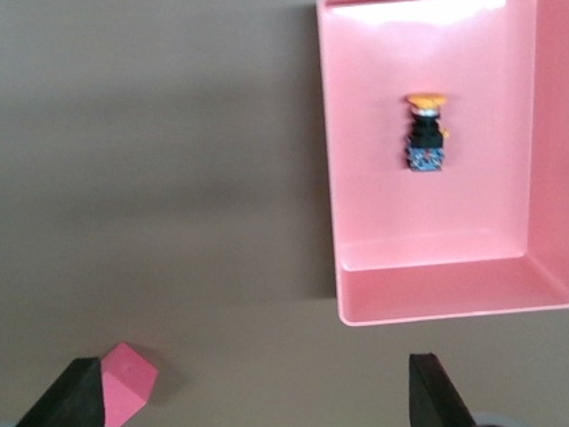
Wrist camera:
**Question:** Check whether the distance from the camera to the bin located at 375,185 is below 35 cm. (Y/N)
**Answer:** N

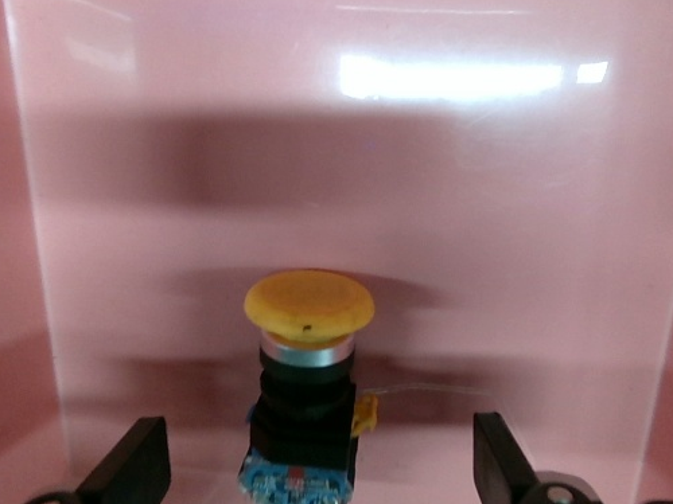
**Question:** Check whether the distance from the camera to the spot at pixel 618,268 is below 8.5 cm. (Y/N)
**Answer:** N

